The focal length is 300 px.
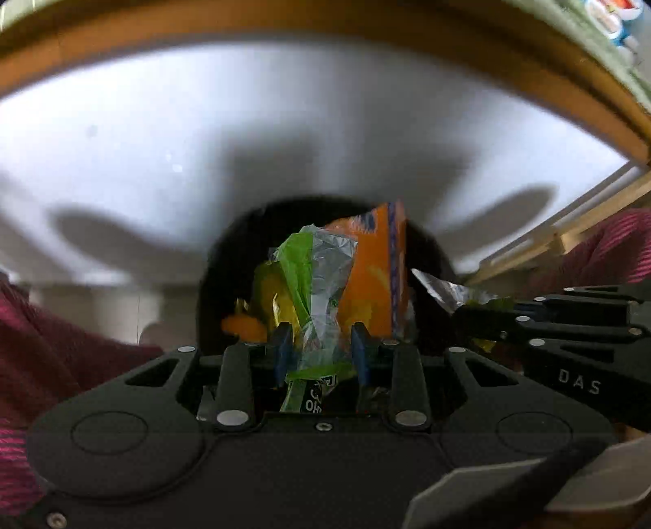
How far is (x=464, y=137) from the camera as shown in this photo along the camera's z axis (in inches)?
11.75

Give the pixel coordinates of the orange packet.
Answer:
[374, 277]

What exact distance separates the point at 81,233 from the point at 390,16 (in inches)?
20.63

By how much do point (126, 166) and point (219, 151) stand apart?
4.54 inches

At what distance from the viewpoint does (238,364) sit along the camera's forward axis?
0.085 metres

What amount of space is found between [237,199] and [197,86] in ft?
0.588

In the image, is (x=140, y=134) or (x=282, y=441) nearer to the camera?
(x=282, y=441)

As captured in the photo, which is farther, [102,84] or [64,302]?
[64,302]

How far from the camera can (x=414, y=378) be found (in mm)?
77

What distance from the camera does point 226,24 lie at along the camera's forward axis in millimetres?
149

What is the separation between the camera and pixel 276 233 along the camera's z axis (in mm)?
338

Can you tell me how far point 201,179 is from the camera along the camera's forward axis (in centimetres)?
32.7

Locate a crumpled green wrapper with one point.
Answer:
(313, 293)

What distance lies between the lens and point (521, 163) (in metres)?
0.342

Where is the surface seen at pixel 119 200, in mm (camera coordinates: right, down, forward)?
(-274, -76, 336)

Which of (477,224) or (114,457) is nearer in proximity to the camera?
(114,457)

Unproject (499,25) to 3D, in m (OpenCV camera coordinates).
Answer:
(0.121, -0.159, 0.136)

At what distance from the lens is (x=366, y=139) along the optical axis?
298 millimetres

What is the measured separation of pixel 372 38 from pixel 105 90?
0.226m
